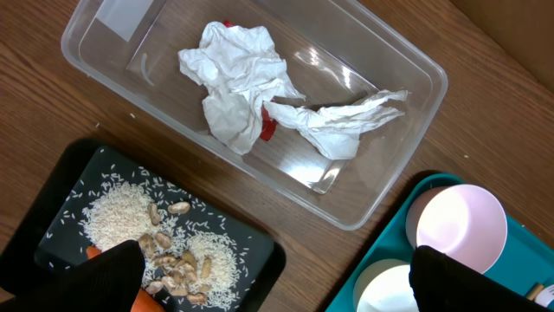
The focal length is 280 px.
Prompt: Operator question: is the black tray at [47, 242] on the right of the gripper? (Y/N)
Response: N

Prompt: Fingertips to the pink bowl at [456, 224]: how far in m? Number only.
Response: 0.381

Prompt: How far forward must the end effector still travel before its fingertips come level with the black tray in m? Number only.
Response: 0.179

